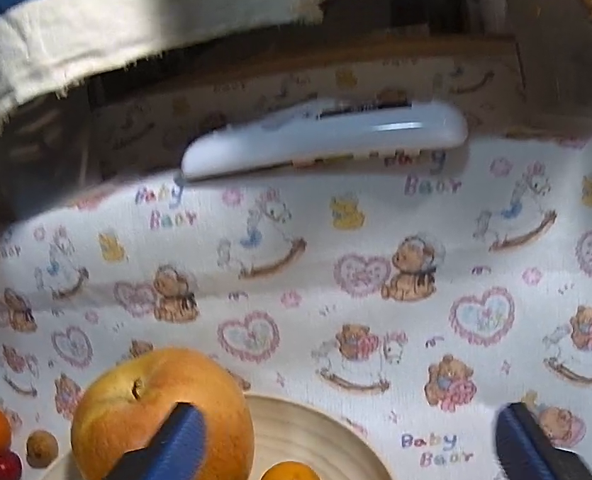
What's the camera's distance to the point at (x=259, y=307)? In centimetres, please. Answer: Roughly 23.5 cm.
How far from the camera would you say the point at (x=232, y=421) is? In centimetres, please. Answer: Close to 16.4 cm.
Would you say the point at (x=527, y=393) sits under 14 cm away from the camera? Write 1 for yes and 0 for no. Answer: 0
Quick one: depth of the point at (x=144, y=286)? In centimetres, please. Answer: It's 23.8 cm away.
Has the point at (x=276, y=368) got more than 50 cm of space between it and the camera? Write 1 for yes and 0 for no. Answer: 0
